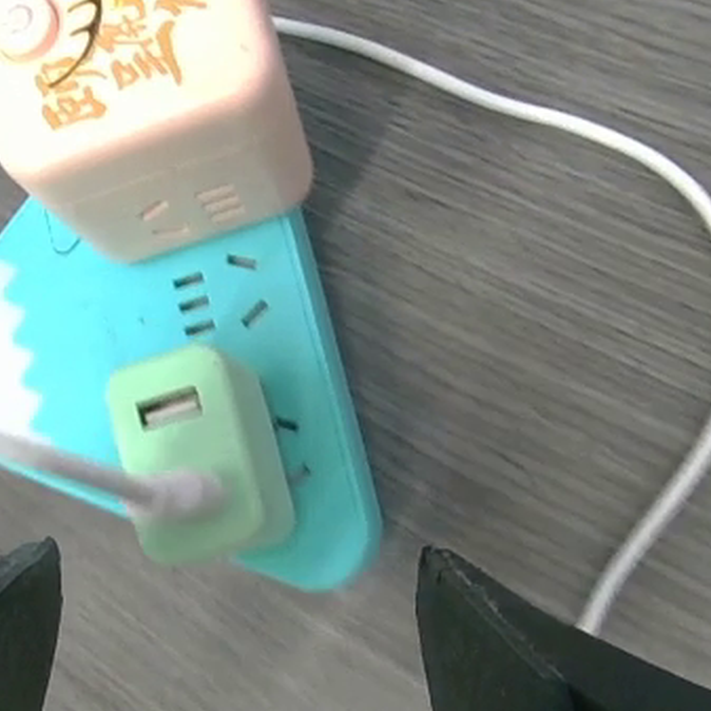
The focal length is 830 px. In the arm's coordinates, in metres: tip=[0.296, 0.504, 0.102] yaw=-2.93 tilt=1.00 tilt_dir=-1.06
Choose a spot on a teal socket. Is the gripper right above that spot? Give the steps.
Teal socket: pixel (319, 460)
Spot straight below the gripper: (322, 558)
Offset right in the picture ≈ -0.001 m
Offset up in the picture ≈ 0.023 m
Picture right, in the arm's axes = (cos(yaw), sin(yaw)) = (cos(-2.93), sin(-2.93)) = (-0.978, -0.210)
Picture up, in the arm's axes = (-sin(yaw), cos(yaw)) = (0.210, -0.978)
Move = offset right × picture right + offset up × picture up = -0.001 × (-0.978, -0.210) + 0.023 × (0.210, -0.978) = (0.006, -0.022) m
Target = tip + move = (0.296, 0.504) + (0.006, -0.022) = (0.302, 0.482) m
Distance to move = √(0.006² + (-0.022)²) = 0.023 m
Lined up (within 0.02 m)? 0.023 ≥ 0.02, so no
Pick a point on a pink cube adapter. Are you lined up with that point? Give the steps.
Pink cube adapter: pixel (129, 83)
Spot straight below the gripper: (322, 558)
Offset right in the picture ≈ -0.016 m
Offset up in the picture ≈ 0.087 m
Picture right, in the arm's axes = (cos(yaw), sin(yaw)) = (cos(-2.93), sin(-2.93)) = (-0.978, -0.210)
Picture up, in the arm's axes = (-sin(yaw), cos(yaw)) = (0.210, -0.978)
Move = offset right × picture right + offset up × picture up = -0.016 × (-0.978, -0.210) + 0.087 × (0.210, -0.978) = (0.034, -0.082) m
Target = tip + move = (0.296, 0.504) + (0.034, -0.082) = (0.330, 0.422) m
Distance to move = √(0.034² + (-0.082)²) = 0.089 m
Lined up (within 0.02 m)? 0.089 ≥ 0.02, so no
